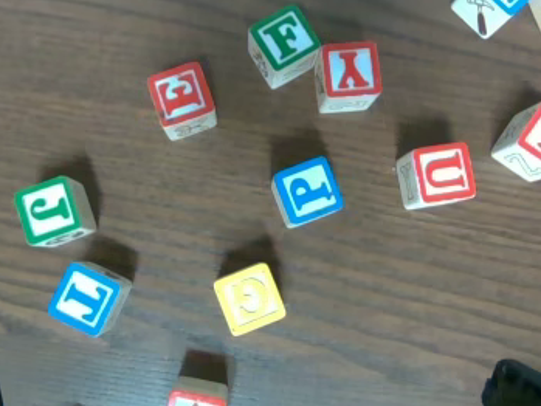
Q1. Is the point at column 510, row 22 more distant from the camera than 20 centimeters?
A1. yes

